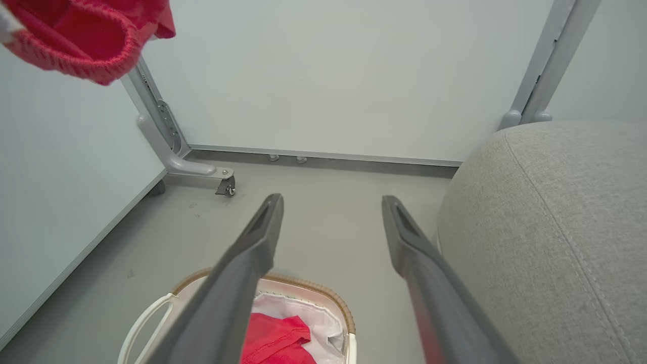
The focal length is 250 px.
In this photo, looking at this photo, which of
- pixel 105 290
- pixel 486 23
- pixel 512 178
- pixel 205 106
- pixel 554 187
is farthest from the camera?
pixel 205 106

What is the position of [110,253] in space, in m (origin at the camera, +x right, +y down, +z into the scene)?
(-0.552, 0.187, 0.628)

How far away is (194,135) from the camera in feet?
2.656

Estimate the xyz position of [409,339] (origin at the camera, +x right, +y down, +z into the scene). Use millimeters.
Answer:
(156, 284, 441)

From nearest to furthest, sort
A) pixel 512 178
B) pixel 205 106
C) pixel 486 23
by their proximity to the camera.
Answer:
pixel 512 178
pixel 486 23
pixel 205 106

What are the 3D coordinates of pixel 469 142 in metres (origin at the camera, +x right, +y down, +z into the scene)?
(0.380, -0.102, 0.640)

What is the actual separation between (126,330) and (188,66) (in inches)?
24.94

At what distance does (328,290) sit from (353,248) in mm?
231

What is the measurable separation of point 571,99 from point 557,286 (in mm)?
551

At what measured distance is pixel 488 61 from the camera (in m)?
0.513

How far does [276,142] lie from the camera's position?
0.767 m

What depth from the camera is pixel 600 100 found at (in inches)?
20.07

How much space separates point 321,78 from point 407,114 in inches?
9.20

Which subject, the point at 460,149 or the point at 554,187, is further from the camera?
the point at 460,149

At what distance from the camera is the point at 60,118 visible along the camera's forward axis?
18.41 inches

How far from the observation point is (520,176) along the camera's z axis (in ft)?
0.930

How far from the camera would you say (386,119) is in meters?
0.644

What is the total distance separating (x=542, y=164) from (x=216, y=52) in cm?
68.8

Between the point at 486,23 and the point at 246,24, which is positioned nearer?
the point at 486,23

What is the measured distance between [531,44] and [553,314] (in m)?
0.530

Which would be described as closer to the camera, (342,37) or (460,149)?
(342,37)

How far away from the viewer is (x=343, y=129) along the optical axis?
689mm

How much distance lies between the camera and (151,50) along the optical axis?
2.102ft
